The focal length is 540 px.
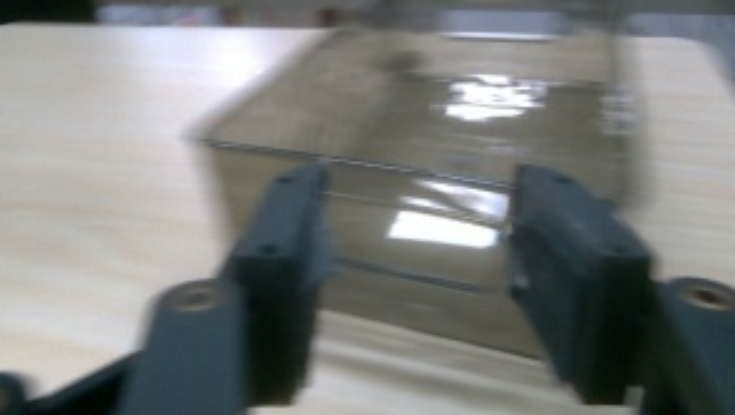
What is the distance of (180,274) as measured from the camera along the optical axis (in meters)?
0.267

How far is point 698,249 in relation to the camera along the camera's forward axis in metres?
0.266

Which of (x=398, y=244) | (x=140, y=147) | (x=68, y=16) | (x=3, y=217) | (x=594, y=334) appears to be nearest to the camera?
(x=594, y=334)

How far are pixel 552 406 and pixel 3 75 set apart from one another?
567 mm

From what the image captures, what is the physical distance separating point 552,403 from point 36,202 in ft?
1.028

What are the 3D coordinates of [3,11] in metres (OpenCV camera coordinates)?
(-0.962, -0.519, 1.384)

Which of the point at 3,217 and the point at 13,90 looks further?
the point at 13,90

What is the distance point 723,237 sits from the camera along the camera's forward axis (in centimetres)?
27.1

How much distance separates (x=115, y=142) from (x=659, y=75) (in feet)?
1.393

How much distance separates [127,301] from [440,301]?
14.6cm

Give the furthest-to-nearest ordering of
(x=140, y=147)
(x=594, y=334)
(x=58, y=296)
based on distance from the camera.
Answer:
(x=140, y=147) > (x=58, y=296) > (x=594, y=334)

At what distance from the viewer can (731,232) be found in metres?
0.274

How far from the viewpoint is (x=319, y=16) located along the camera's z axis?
5.642 ft

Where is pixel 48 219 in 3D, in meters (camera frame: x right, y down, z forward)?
(-0.188, 0.007, 0.318)

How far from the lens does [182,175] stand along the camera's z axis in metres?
0.340

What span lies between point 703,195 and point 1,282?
1.248ft

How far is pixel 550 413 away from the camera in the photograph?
20.2 cm

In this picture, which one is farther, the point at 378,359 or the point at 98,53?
the point at 98,53

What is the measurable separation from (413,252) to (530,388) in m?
0.068

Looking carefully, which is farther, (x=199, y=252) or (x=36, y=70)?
(x=36, y=70)

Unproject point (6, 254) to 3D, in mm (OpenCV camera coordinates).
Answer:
(-197, 25, 295)

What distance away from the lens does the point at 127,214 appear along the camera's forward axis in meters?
0.312

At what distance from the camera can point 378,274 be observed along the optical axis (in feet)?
0.754
